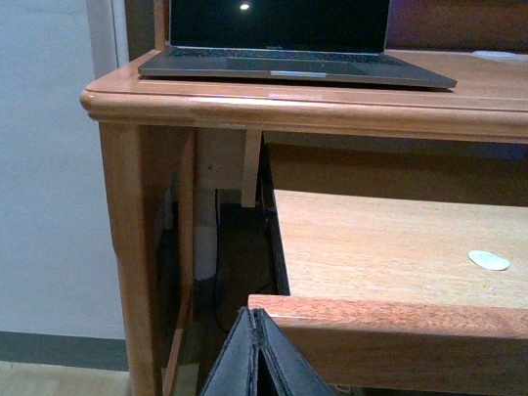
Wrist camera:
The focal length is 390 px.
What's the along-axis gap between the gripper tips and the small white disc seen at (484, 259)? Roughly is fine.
0.15 meters along the approach axis.
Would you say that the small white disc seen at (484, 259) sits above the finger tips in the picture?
Yes.
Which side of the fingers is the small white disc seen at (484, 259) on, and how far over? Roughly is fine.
Close to 0.18 meters to the right.
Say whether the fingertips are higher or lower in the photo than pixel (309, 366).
In the photo, the fingertips appear higher than pixel (309, 366).
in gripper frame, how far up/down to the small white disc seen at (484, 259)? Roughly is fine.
It's 0.08 meters down.
